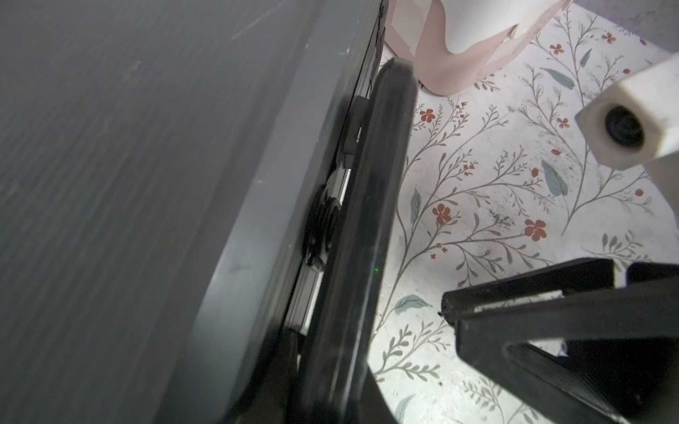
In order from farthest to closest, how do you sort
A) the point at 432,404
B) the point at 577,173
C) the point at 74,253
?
the point at 577,173
the point at 432,404
the point at 74,253

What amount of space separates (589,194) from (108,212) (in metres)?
0.292

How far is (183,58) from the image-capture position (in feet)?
0.221

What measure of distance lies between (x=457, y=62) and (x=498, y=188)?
0.326 ft

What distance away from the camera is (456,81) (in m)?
0.198

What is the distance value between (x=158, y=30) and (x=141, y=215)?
5.2 centimetres

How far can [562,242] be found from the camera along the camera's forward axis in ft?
0.577

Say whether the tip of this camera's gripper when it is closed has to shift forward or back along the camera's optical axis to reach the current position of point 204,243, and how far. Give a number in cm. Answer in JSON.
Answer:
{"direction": "back", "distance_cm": 4.2}

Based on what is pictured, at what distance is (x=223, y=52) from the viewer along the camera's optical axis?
0.068 m

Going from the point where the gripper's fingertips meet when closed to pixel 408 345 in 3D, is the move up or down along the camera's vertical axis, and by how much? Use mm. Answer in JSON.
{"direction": "down", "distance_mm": 34}

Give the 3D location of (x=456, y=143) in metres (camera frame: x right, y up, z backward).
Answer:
(0.111, 0.052, -0.198)

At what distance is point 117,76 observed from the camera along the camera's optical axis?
0.067 m

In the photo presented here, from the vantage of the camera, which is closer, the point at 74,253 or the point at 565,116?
the point at 74,253

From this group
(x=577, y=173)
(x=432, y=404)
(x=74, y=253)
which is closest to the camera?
(x=74, y=253)

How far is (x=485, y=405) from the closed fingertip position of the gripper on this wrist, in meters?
0.132

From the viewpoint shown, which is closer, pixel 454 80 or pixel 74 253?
pixel 74 253

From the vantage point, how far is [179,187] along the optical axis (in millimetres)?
58

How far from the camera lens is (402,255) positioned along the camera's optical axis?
17.3cm

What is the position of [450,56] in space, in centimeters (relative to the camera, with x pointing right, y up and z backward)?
(10.3, 11.6, -19.1)

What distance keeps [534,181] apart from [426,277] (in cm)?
11.8

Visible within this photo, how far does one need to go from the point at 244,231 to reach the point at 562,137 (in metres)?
0.271

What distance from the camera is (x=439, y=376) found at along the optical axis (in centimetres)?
15.3

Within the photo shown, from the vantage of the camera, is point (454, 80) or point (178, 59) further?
point (454, 80)

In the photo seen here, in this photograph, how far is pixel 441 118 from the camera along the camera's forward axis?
0.670 feet

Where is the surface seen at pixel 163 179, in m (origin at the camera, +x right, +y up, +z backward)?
(-0.039, 0.007, -0.059)

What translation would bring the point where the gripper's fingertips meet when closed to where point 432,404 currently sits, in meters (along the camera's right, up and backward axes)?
(0.069, -0.064, -0.053)
